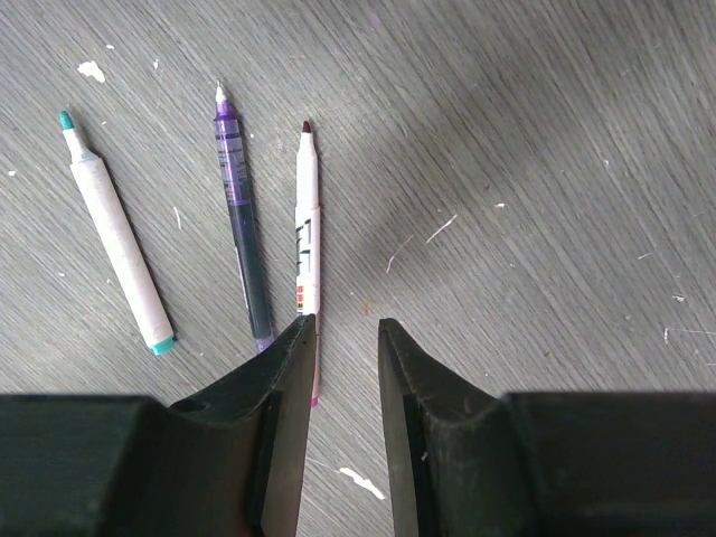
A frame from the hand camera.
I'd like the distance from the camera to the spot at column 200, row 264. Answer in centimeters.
About 20.0 cm

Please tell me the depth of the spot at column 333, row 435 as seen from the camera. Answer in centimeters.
About 23.1 cm

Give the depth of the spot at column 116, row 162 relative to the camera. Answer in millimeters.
About 186 mm

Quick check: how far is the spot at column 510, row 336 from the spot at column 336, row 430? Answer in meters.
About 0.101 m

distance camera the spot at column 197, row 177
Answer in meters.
About 0.185 m

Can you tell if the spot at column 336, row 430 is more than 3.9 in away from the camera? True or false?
True

